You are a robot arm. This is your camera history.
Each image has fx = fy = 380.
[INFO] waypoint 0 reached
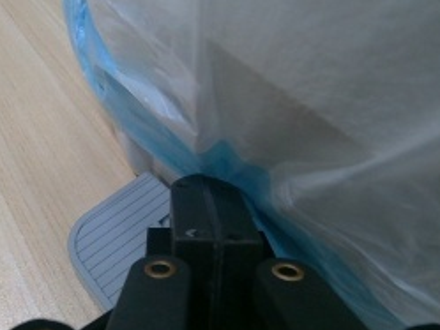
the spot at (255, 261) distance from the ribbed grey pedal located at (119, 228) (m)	0.050
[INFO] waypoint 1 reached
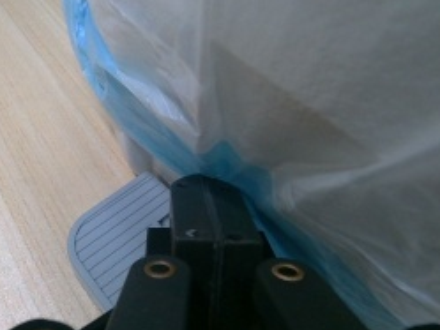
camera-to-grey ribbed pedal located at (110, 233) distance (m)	0.110
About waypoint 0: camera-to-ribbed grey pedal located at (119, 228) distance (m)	0.110
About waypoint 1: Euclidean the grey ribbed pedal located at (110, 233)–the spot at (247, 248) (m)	0.051
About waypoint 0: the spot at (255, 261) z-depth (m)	0.075
